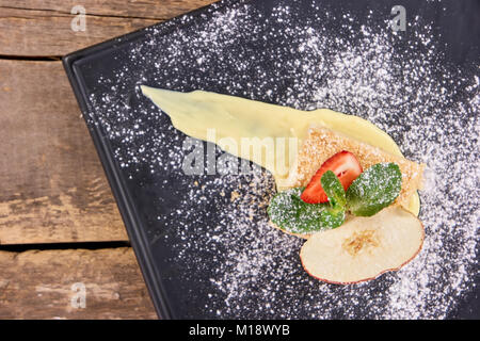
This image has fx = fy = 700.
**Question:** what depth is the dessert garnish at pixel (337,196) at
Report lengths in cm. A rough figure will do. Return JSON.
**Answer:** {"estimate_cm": 36}

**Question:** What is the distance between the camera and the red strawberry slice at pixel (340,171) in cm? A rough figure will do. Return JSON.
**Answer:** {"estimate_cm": 37}

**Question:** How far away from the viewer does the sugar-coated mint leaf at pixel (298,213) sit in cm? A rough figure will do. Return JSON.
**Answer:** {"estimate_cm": 37}

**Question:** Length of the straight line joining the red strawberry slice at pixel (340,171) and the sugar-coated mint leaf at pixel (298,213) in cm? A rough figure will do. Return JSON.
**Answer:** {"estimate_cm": 3}

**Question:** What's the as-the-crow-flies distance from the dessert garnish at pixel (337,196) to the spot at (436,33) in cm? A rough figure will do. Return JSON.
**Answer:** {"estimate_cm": 12}

